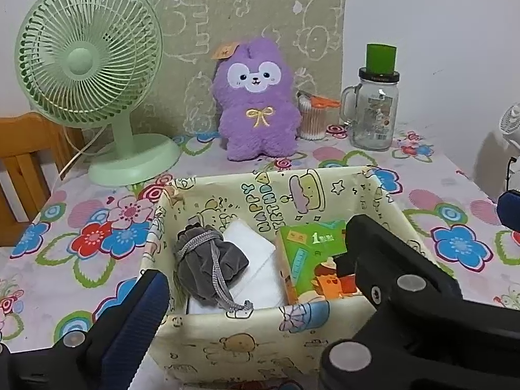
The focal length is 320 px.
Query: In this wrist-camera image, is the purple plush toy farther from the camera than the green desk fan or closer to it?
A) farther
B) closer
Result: A
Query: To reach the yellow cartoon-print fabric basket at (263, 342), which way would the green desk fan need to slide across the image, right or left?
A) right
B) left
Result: A
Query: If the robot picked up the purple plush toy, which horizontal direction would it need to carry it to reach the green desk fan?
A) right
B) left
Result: B
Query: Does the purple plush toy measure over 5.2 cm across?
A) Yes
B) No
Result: A
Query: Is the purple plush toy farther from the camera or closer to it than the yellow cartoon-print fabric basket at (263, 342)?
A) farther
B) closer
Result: A
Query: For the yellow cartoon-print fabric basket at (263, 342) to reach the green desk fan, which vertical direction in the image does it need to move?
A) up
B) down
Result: A
